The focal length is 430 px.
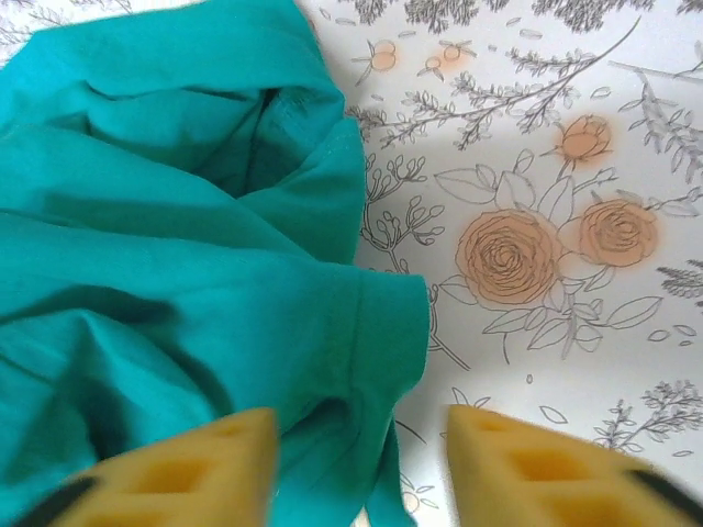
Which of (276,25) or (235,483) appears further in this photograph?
(276,25)

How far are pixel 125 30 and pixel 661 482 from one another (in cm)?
24.4

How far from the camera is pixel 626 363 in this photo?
154 millimetres

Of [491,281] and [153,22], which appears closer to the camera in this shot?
[491,281]

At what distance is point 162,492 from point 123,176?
100 mm

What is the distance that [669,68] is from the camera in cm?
16.6

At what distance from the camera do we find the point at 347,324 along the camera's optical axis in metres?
0.114

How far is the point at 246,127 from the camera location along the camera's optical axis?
18.0cm

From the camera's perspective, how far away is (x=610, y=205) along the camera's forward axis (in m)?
0.163

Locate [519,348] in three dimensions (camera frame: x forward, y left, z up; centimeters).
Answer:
(16.3, -6.3, -3.3)

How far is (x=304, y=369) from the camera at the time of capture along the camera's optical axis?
0.112 metres

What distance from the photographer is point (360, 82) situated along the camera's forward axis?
0.638ft

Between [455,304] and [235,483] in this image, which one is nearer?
[235,483]

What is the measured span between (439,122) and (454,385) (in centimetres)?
10.9

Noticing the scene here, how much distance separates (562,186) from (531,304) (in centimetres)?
4.9

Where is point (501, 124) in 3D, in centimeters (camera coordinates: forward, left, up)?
(17.7, -6.1, 5.8)

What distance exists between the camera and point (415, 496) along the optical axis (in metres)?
0.163
